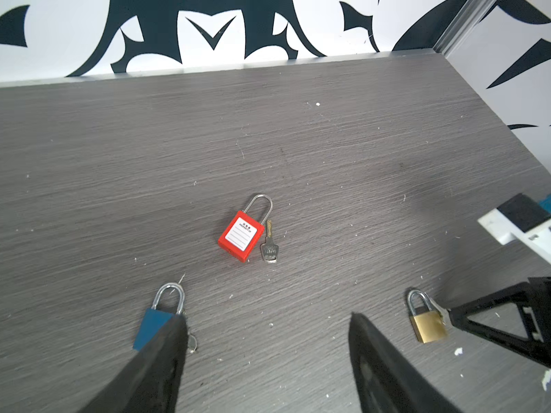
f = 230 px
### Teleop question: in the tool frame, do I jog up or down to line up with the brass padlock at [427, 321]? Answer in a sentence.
To aim directly at the brass padlock at [427, 321], the end effector must shift, in its own frame, down.

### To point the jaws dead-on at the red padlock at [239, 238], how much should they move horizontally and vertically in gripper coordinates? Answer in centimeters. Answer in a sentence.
The in-plane displacement from the gripper axis to the red padlock at [239, 238] amounts to 2.8cm left and 7.7cm down.

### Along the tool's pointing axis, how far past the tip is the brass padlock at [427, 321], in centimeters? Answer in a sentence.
Ignoring sideways offset, the brass padlock at [427, 321] is ahead of the fingertips along the tool axis by 12.0cm.

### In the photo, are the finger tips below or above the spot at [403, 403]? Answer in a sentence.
In the photo, the finger tips are above the spot at [403, 403].

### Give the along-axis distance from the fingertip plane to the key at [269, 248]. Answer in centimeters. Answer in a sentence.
The forward distance from the fingertips along the approach axis to the key at [269, 248] is 17.5cm.

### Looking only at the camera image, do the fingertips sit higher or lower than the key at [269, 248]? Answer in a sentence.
The fingertips are lower in the camera image.

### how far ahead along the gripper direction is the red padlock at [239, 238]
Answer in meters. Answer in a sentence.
The red padlock at [239, 238] lies ahead of the gripper tips, along the gripper axis, by 0.165m.

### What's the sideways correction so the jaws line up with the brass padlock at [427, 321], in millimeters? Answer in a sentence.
The arm's lateral step to align the jaws with the brass padlock at [427, 321] is 195mm right.

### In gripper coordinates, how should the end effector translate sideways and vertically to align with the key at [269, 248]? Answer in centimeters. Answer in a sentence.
The in-plane displacement from the gripper axis to the key at [269, 248] amounts to 0.8cm right and 9.9cm down.

